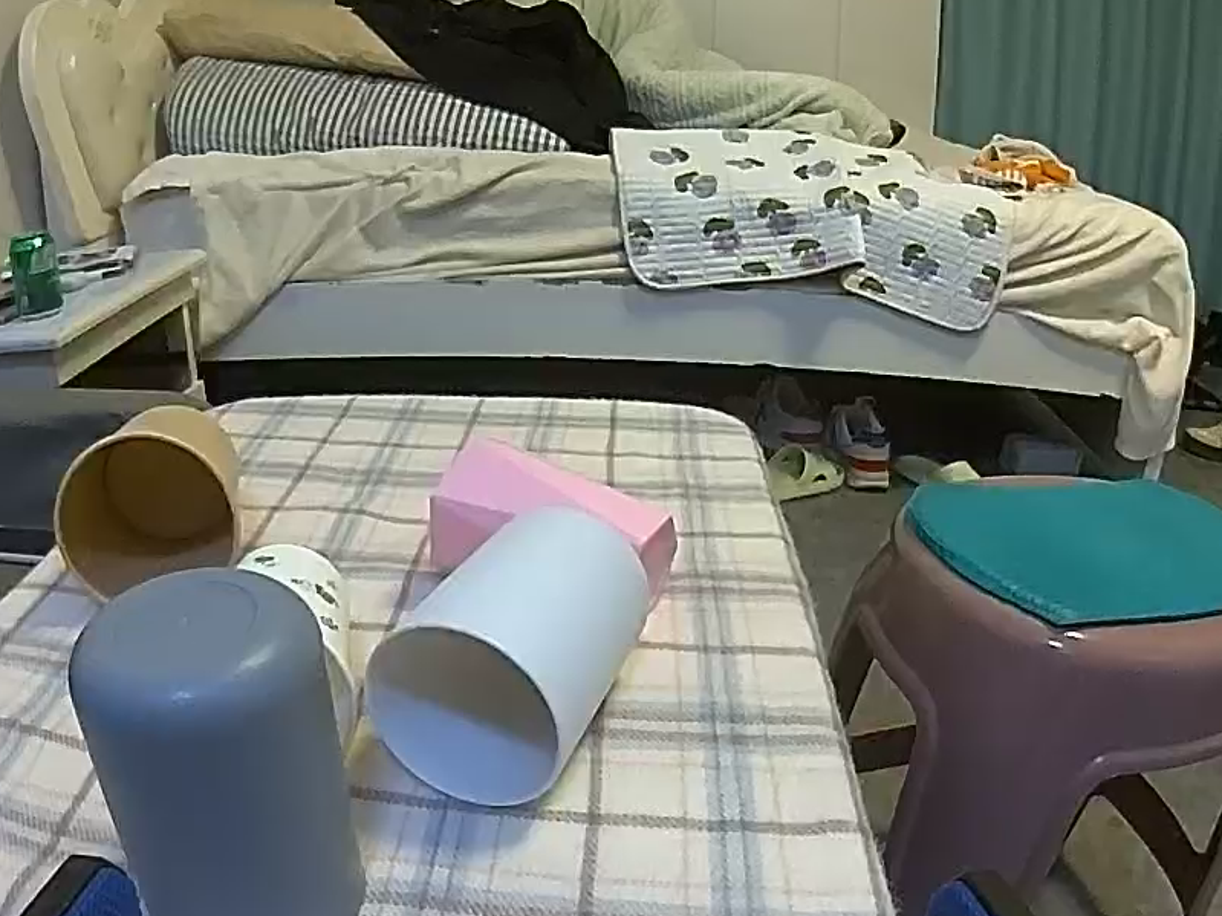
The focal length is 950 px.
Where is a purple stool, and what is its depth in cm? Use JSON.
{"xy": [1075, 641], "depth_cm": 48.6}
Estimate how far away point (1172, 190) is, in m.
2.570
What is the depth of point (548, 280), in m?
1.491
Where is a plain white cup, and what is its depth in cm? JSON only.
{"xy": [557, 607], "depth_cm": 30.9}
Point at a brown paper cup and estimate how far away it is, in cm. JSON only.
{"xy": [150, 497], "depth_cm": 46.9}
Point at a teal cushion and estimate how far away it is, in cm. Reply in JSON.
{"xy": [1092, 552], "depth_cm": 55.8}
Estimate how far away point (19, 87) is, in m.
1.341
